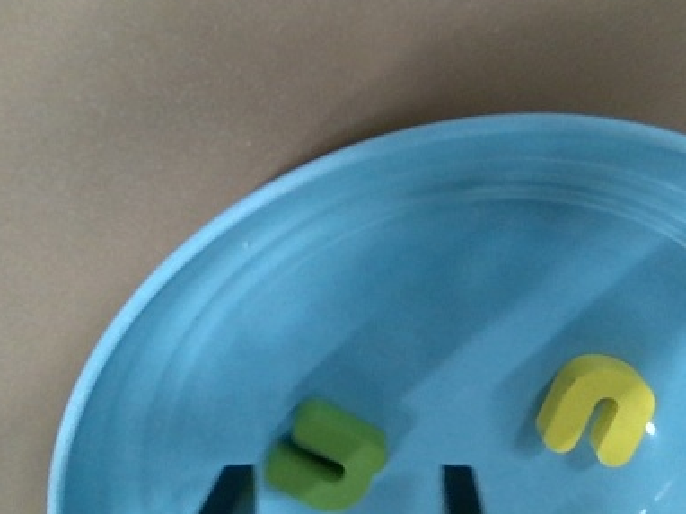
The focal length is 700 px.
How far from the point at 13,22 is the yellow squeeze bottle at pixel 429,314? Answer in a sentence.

I can't tell, because I don't see any yellow squeeze bottle.

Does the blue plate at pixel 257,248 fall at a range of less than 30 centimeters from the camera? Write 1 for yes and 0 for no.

1

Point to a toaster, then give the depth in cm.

I can't find the toaster in this picture.

